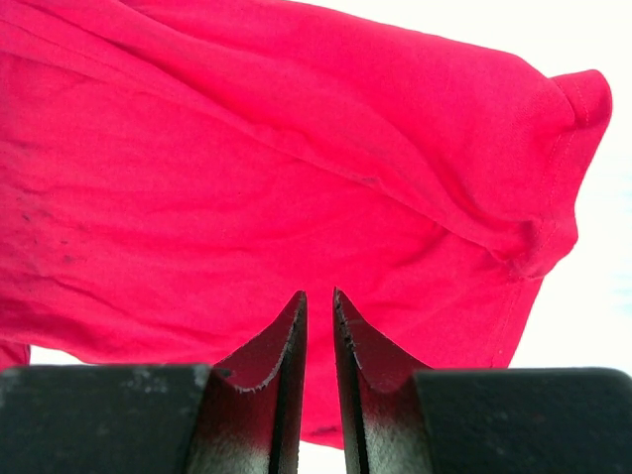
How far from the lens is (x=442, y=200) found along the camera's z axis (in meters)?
0.226

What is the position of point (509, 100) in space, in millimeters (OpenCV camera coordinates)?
(105, -74, 208)

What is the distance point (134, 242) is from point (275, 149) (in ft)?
0.446

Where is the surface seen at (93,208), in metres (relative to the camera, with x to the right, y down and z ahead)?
(-0.174, -0.022, 0.307)

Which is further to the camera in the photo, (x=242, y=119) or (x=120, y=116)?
(x=120, y=116)

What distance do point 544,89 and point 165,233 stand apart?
267 mm

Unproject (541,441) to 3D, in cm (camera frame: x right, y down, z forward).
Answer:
(1.8, 1.6, 2.9)

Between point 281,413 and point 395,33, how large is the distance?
22.0cm

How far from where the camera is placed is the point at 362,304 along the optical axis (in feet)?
0.920

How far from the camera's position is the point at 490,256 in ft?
0.809

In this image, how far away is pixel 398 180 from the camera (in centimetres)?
24.4

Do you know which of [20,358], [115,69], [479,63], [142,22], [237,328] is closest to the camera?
[479,63]

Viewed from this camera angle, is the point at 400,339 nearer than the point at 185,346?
Yes

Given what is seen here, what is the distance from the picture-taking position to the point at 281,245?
0.926 ft

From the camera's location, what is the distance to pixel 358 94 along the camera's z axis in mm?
228

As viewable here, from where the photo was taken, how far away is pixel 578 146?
0.208 meters

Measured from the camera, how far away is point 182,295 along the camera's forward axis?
0.307 metres

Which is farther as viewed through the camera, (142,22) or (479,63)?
(142,22)

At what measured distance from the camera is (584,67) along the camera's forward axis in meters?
0.224

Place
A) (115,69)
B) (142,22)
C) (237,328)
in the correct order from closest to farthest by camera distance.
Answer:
(142,22) < (115,69) < (237,328)

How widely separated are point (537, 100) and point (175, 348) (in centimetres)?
30.6

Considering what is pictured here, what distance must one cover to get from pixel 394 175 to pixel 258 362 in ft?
0.604
